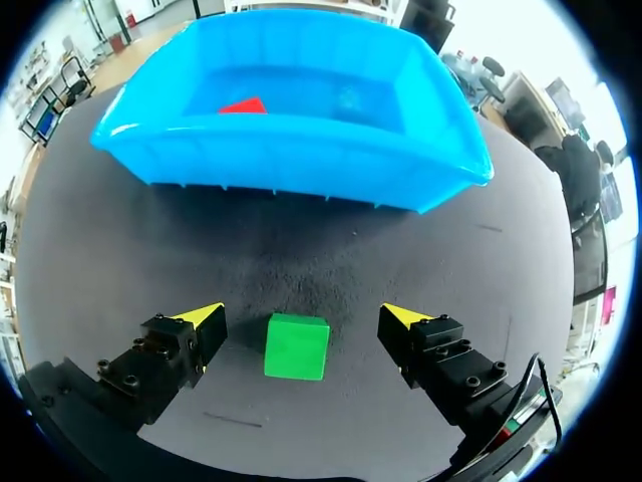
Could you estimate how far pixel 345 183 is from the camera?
0.116 meters

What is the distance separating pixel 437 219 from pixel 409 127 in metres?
0.082

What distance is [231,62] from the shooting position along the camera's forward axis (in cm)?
15.7

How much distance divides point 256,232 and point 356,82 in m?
0.177

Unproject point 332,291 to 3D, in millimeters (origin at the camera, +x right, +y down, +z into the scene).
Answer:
(14, 35, 125)

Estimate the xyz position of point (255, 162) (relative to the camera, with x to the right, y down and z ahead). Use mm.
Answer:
(-27, -36, 100)

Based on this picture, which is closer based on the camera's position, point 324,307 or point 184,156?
point 184,156

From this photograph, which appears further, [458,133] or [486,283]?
[486,283]

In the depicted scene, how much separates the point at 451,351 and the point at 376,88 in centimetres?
22.5

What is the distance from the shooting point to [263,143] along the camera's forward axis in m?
0.083

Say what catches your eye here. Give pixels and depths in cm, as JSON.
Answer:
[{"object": "green cube", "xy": [297, 348], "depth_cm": 9.0}]

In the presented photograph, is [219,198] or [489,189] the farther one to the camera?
[489,189]

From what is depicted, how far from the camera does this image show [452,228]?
143 millimetres

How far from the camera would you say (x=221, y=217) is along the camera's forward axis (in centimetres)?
13.1

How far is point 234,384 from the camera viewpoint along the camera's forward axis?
10.5 cm

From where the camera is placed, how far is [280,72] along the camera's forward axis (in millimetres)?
166

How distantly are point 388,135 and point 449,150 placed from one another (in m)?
0.065

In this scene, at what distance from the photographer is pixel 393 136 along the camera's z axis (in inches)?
2.81
